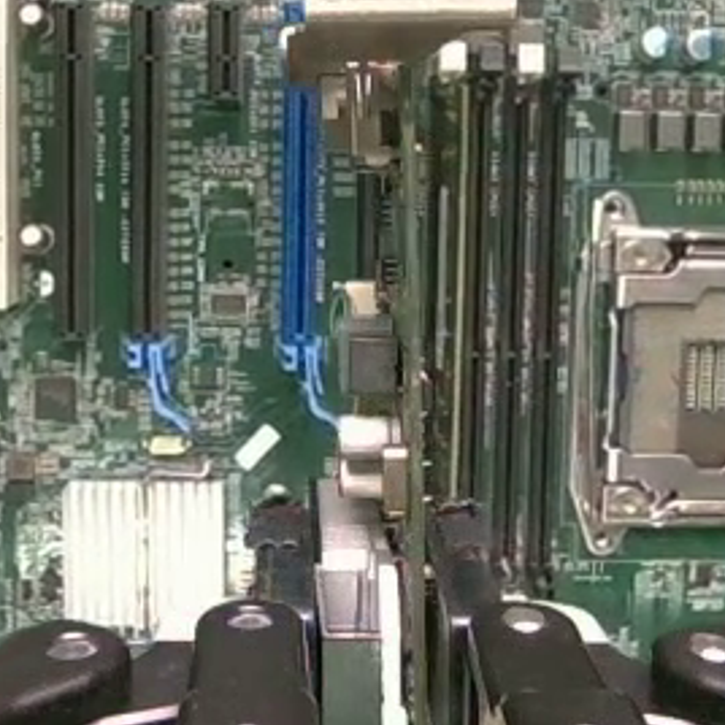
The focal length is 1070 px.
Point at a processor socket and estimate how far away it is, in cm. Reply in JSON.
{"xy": [704, 353], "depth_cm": 29.4}
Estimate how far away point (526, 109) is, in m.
0.286
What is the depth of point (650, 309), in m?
0.292
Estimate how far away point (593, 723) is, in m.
0.085
